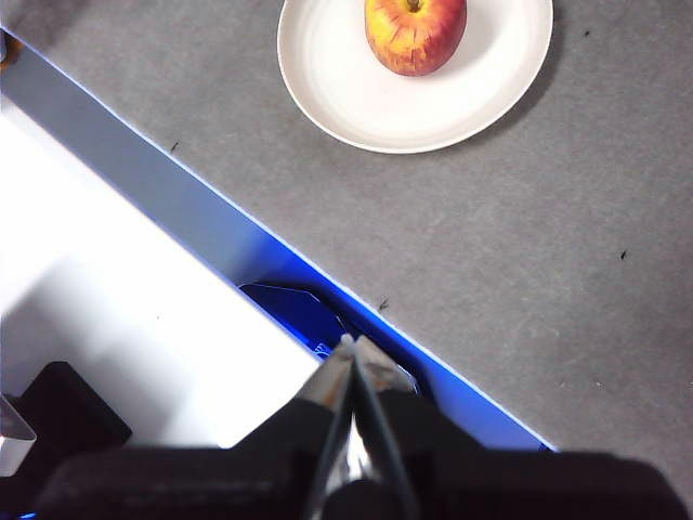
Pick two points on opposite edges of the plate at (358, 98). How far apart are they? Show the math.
Physical span ≈ 18.3 cm
Edge pixels: (283, 76), (535, 76)
Span in pixels = 535 - 283 = 252 px
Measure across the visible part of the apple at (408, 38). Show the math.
Physical span ≈ 6.4 cm
Edge pixels: (366, 38), (460, 38)
Span in pixels = 460 - 366 = 94 px
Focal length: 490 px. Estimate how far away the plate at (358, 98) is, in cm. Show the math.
Distance from the camera = focal length · physical span / span in pixels = 490 · 18.3 / 252 = 35.6 cm
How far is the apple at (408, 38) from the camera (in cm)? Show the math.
Distance from the camera = focal length · physical span / span in pixels = 490 · 6.4 / 94 = 33.4 cm
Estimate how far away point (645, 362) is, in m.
0.311
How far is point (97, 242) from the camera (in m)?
0.396
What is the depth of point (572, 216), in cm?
33.6
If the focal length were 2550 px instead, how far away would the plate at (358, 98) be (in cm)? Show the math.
Distance from the camera = focal length · physical span / span in pixels = 2550 · 18.3 / 252 = 185.2 cm
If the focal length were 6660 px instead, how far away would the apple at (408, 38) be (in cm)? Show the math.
Distance from the camera = focal length · physical span / span in pixels = 6660 · 6.4 / 94 = 453.4 cm
